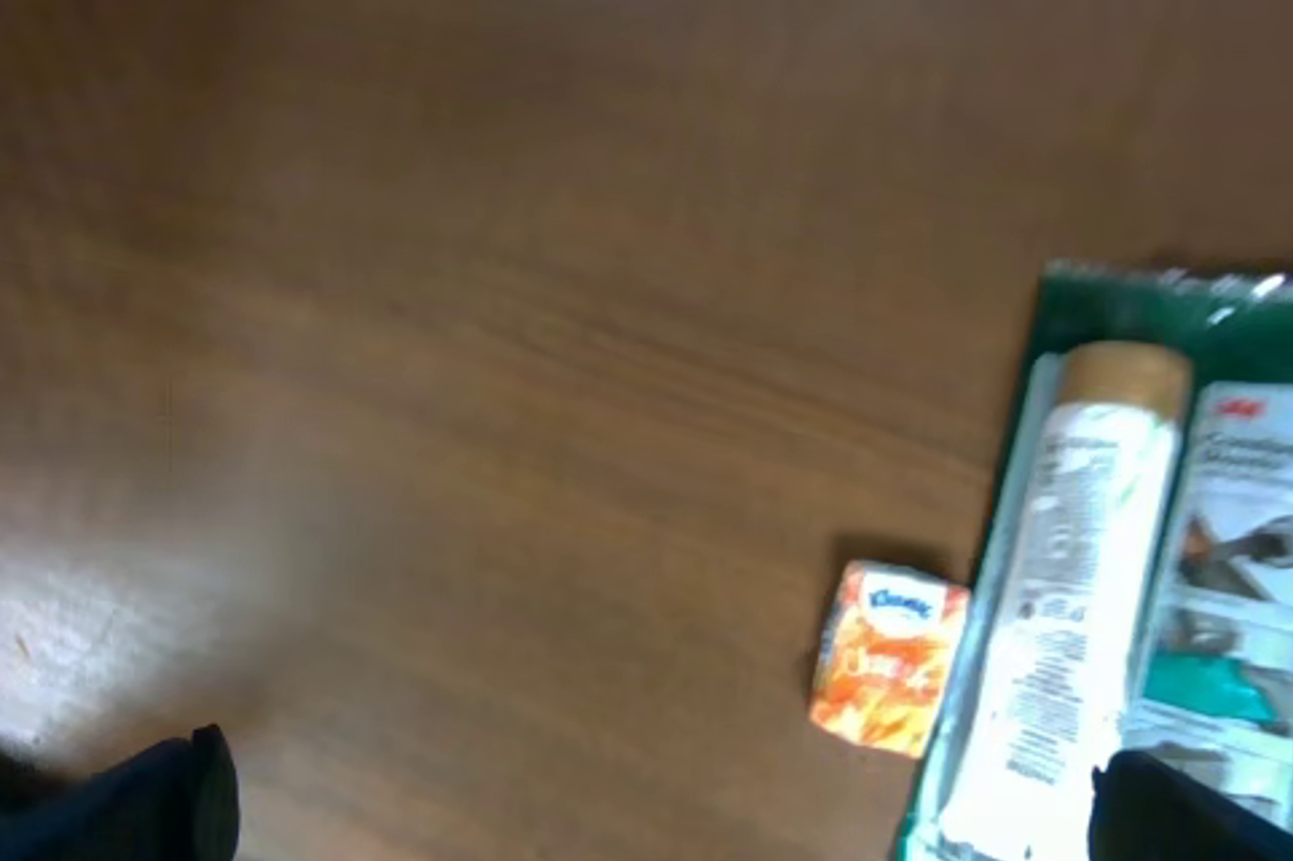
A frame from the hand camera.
the orange packet at pixel (x=897, y=620) aperture needed - 53mm.
object length the orange packet at pixel (x=897, y=620) - 79mm.
